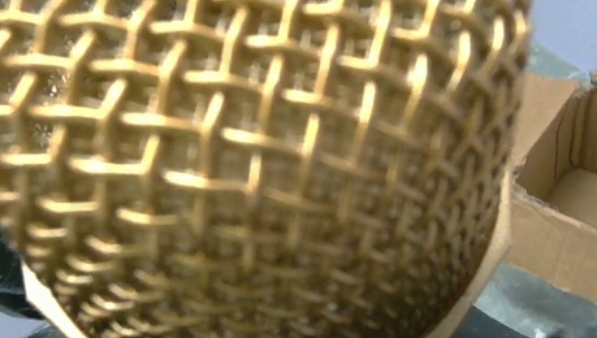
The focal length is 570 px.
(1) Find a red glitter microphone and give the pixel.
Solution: I can't see the red glitter microphone here.
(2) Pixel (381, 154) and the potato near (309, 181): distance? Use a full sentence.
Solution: No potato in view, so I can't say.
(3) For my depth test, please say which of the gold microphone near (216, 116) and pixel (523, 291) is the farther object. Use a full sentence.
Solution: Checking the gold microphone near (216, 116) against pixel (523, 291), the farther from the camera turns out to be pixel (523, 291).
